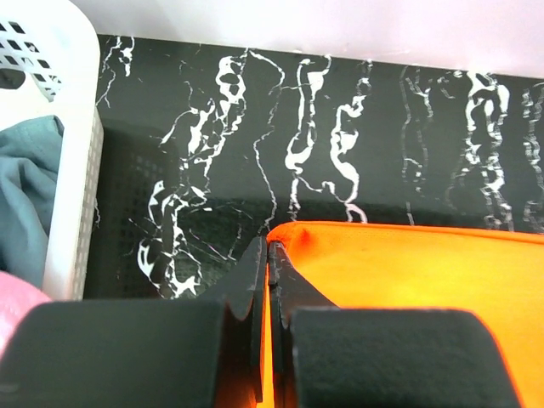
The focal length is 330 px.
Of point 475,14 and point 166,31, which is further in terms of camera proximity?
point 166,31

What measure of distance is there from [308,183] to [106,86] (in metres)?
0.193

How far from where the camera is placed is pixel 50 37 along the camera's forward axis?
0.631ft

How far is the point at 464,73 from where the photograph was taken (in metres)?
0.307

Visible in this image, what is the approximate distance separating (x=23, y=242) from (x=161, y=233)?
11.2 centimetres

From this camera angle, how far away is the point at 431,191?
28.9 cm

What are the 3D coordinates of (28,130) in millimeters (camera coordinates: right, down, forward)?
(-138, -43, 185)

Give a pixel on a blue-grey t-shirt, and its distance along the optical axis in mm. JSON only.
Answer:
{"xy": [25, 188], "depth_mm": 185}

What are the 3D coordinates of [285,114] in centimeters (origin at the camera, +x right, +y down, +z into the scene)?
(1.0, -8.1, 29.0)

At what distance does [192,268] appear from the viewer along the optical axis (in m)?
0.268

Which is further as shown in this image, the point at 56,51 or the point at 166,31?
the point at 166,31

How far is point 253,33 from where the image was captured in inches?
10.83

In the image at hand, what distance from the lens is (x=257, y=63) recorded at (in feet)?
0.964

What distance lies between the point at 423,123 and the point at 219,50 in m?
0.194

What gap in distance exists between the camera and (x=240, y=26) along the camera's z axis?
26.8 cm

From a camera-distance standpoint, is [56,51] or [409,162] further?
[409,162]

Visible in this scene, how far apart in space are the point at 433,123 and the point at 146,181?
0.845 ft

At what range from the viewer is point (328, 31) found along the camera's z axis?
0.267m
